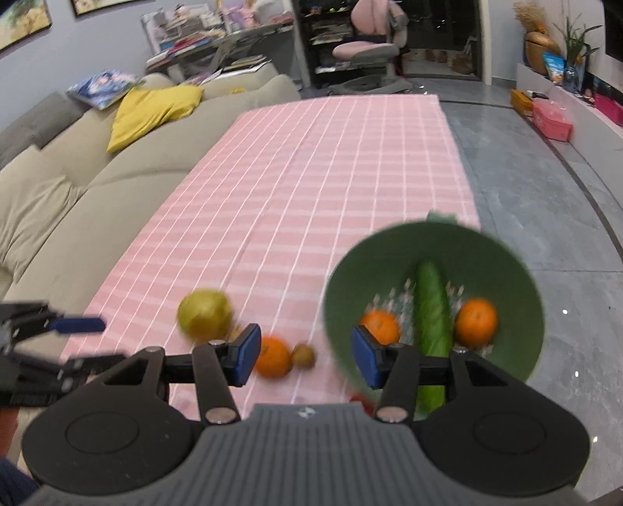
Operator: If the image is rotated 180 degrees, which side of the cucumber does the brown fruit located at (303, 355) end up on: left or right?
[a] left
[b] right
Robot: [b]
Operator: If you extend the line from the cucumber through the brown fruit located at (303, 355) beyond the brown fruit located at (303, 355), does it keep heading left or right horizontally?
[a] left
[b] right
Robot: [a]
